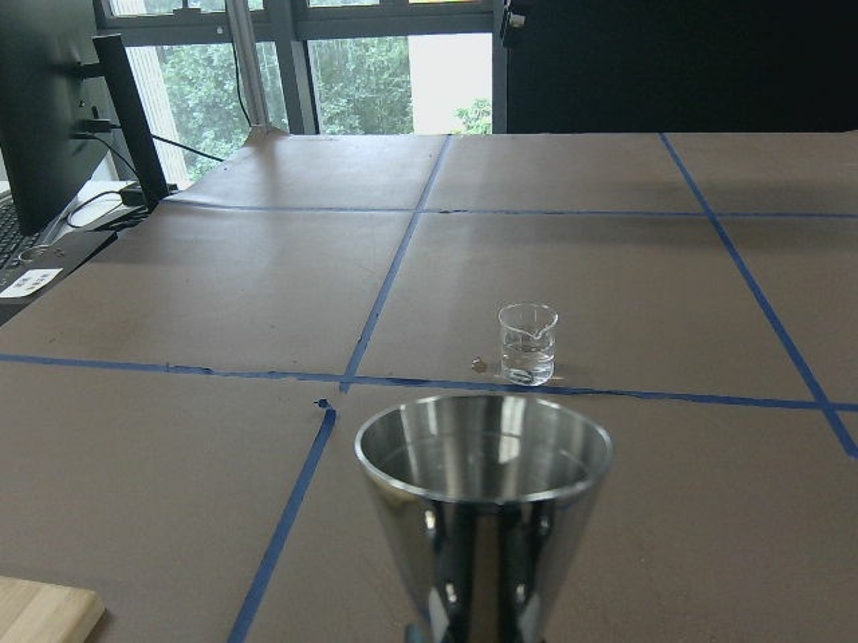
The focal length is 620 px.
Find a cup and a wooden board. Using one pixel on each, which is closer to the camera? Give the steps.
Cup: pixel (534, 361), depth ≈ 53.6 cm
Wooden board: pixel (43, 612), depth ≈ 35.5 cm
Comparison: 35.5 < 53.6
Closer to the camera: wooden board
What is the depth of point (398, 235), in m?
0.830
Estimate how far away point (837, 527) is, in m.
0.402
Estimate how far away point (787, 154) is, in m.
1.037
